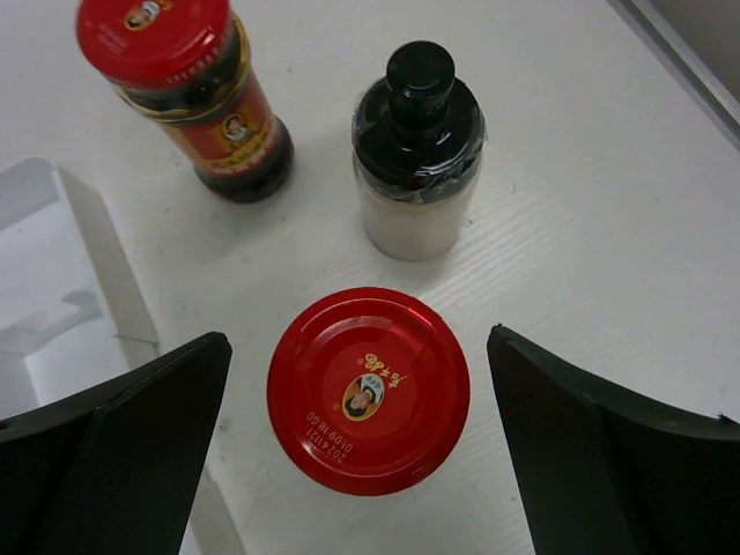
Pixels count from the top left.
**Question:** How far should the jaws open to grab the dark bottle located at (420, 124), in cm? Return JSON.
**Answer:** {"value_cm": 5.4}

**Question:** I'm about to grab the black cap located at (420, 72). How wide is it, in cm? Return JSON.
**Answer:** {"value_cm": 2.3}

**Question:** Give the depth of the dark bottle located at (420, 124) relative to the camera. [cm] Return JSON.
**Answer:** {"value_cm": 17.7}

